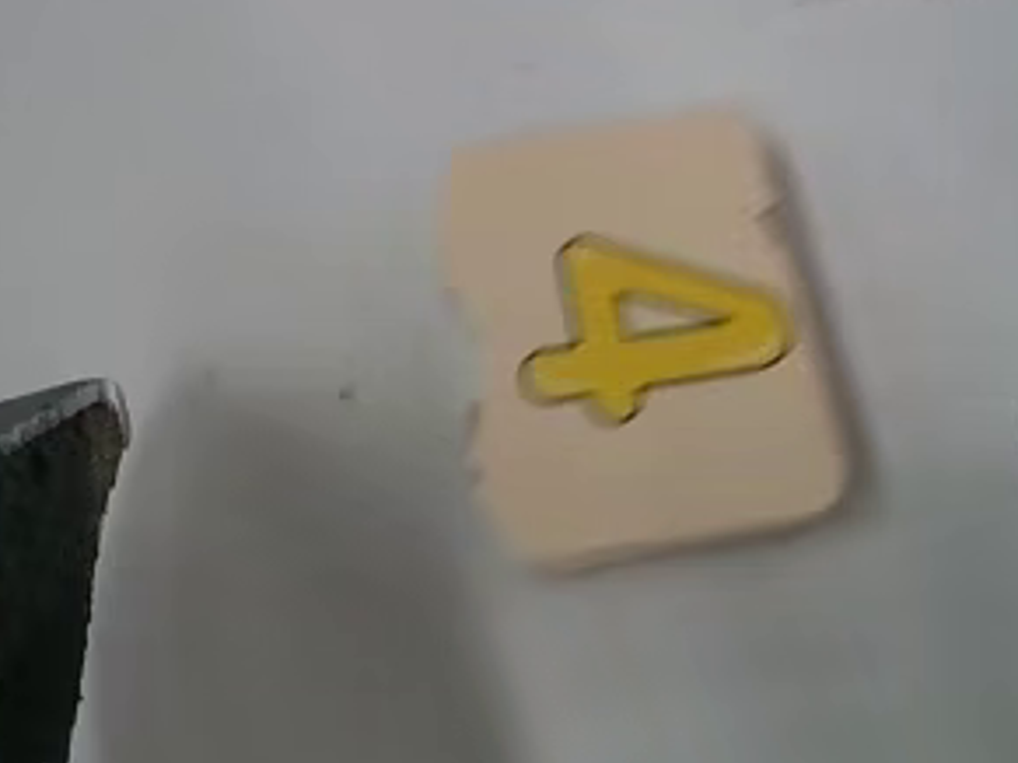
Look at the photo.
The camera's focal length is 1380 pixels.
Where along the depth axis is the tile at (655,414), counting from the camera (millimetres)? Answer in a sentence. I'd say 106 mm.
I'd like to know the width of the tile at (655,414). Report lengths in millimetres. Tell me briefly. About 27 mm.
